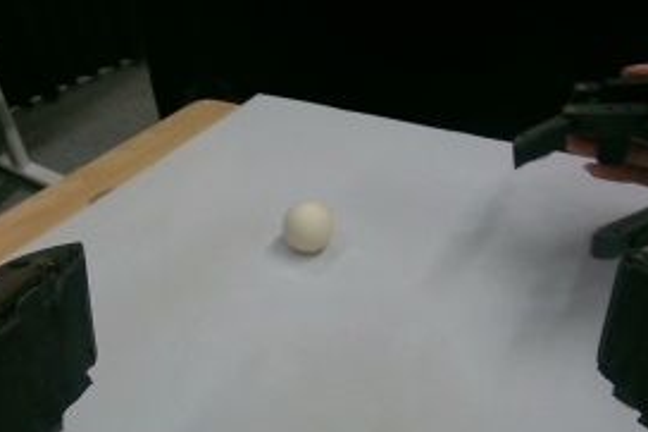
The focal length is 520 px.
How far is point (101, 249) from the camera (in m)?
0.430
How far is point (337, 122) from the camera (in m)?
0.600
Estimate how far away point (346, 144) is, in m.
0.558
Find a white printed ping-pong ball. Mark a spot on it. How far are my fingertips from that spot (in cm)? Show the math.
Where the fingertips would meet: at (342, 280), depth ≈ 11.4 cm
White printed ping-pong ball: at (306, 218), depth ≈ 39.5 cm
Forward = object depth - fingertip depth = 39.5 - 11.4 = 28.1 cm
Right of the fingertips ≈ -0.4 cm
Down from the fingertips ≈ -2.9 cm
Distance = √(forward² + right² + down²) = √(28.1² + (-0.4)² + (-2.9)²) = 28.3 cm
